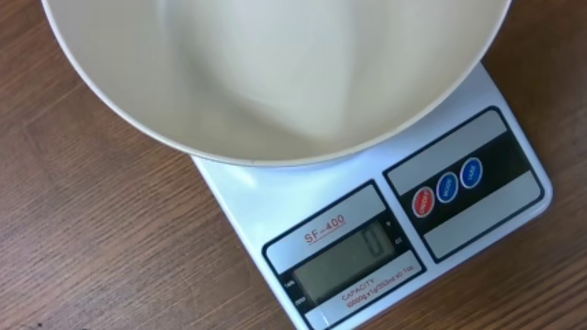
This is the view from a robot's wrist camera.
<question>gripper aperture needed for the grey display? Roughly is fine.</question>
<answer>Looks like 2 cm.</answer>
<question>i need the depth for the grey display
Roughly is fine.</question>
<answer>23 cm from the camera.</answer>
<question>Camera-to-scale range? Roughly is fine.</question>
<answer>The camera is 23 cm from the scale.</answer>
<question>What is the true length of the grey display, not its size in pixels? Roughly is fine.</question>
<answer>Best guess, 5 cm.</answer>
